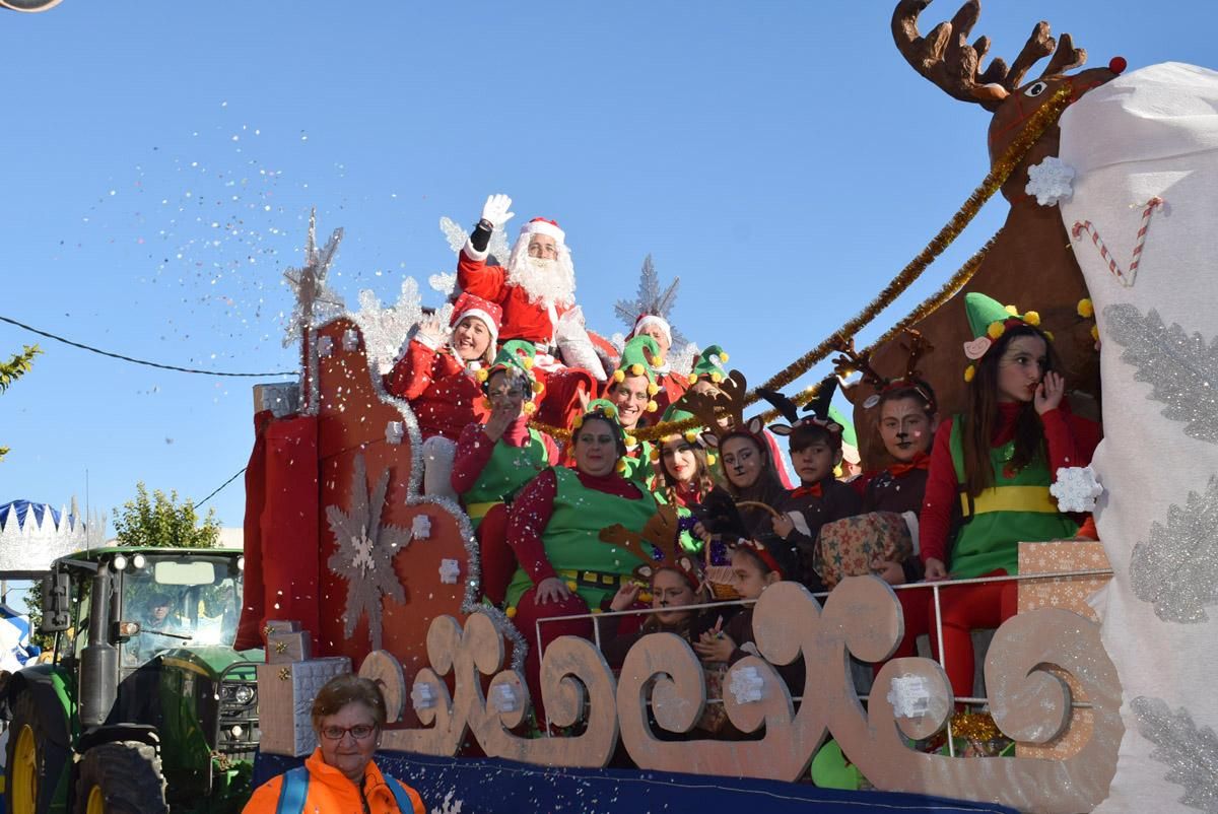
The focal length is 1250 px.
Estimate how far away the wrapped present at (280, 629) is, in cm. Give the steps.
Edges: (262, 631), (300, 623)
Real size ≈ 18.0 cm
Apparent size = √((300 - 262)² + (631 - 623)²) = 39 px
Distance from the camera = focal length × real size / apparent size = 1250 × 18.0 / 39 = 576.9 cm
